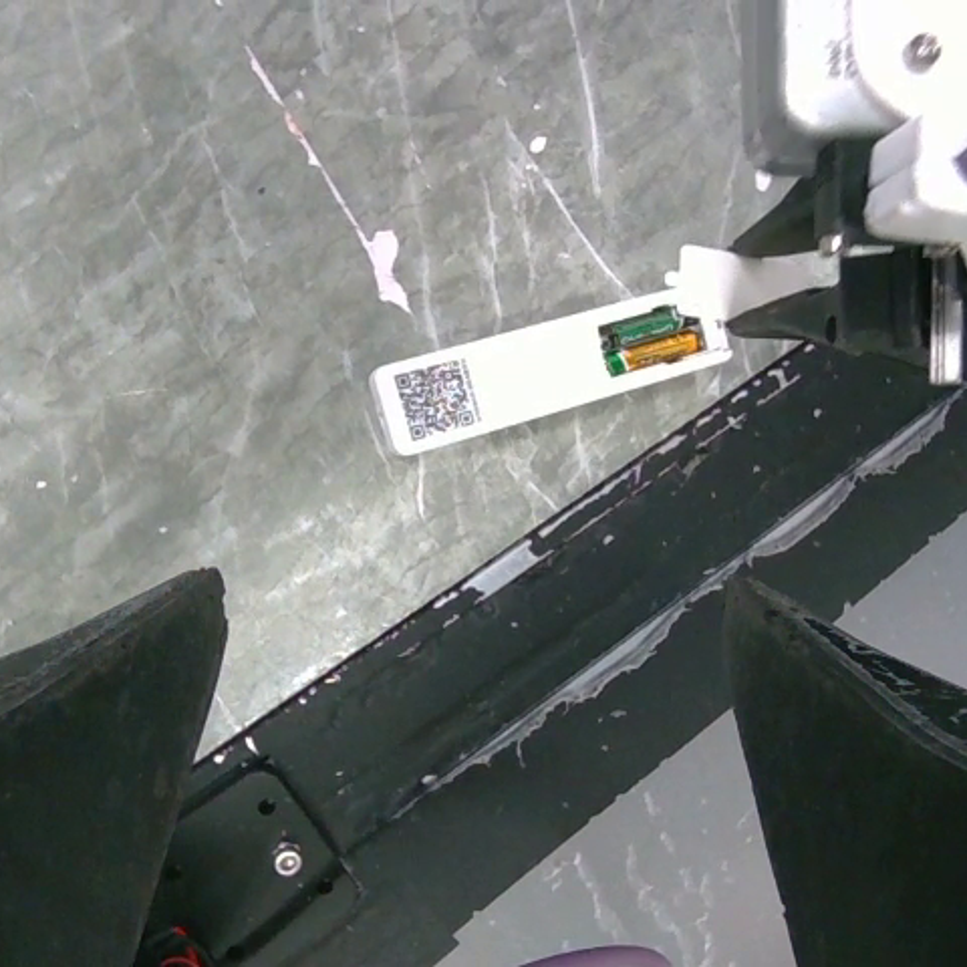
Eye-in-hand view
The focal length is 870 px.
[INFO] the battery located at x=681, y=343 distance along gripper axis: 19 centimeters
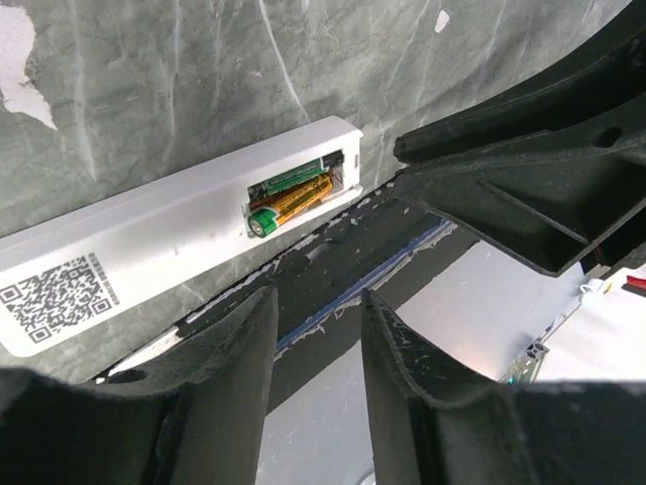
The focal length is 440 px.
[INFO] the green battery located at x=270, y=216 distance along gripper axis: 4 centimeters
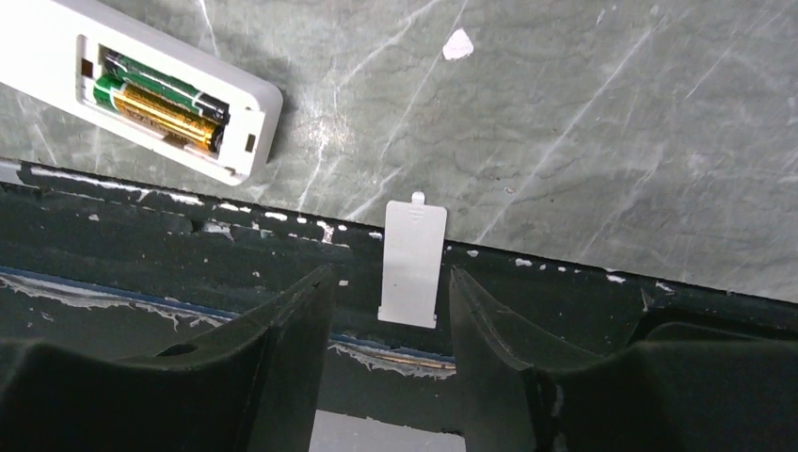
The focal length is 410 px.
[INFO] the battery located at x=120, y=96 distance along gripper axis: 4 centimeters
